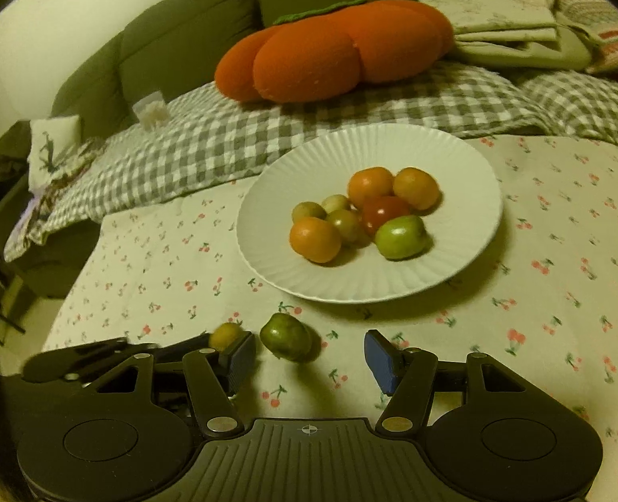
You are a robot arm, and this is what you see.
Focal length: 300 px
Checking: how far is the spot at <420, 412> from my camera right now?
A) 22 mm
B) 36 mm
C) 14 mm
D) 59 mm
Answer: D
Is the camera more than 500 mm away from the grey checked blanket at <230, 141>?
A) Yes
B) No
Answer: B
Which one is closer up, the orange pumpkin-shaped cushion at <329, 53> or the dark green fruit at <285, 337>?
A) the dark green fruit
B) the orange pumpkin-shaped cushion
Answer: A
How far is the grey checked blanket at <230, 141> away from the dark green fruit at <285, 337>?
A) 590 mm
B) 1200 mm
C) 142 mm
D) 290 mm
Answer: D
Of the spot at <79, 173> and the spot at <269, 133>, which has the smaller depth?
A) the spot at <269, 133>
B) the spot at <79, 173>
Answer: A
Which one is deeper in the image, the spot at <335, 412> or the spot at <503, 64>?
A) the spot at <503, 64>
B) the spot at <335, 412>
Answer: A
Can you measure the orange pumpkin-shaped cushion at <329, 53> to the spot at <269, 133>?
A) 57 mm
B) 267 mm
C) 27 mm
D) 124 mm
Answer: D
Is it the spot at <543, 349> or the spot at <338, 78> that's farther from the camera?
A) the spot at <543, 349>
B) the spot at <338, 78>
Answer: B
